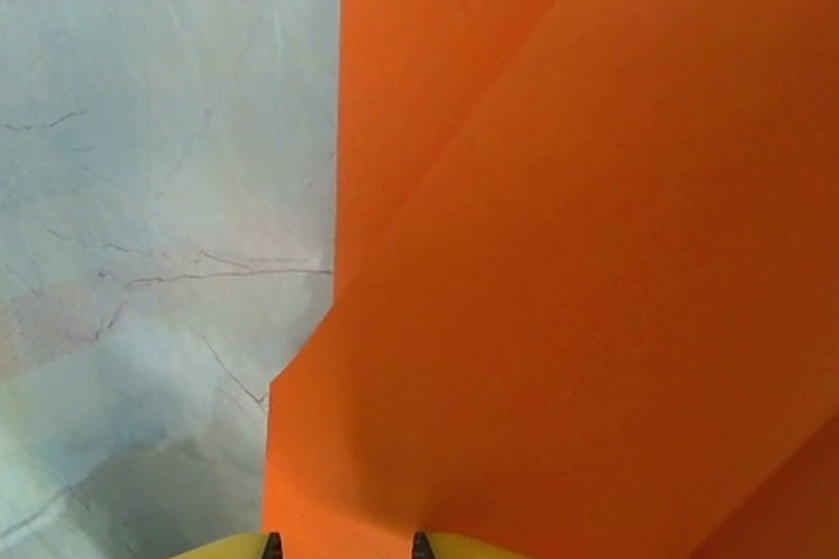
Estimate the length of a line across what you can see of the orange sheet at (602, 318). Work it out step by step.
True span ≈ 4.1 cm
Endpoints: (431, 175), (777, 463)
Span in the image = √((777 − 431)² + (463 − 175)²) = 450 px
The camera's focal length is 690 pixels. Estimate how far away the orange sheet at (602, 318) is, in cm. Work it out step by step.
Distance from the camera = focal length × true span / span in the image = 690 × 4.1 / 450 = 6.3 cm
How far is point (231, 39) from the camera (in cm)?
9.5
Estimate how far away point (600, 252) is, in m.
0.06
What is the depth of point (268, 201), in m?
0.10
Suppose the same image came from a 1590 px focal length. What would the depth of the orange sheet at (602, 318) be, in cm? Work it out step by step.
Distance from the camera = focal length × true span / span in the image = 1590 × 4.1 / 450 = 14.5 cm
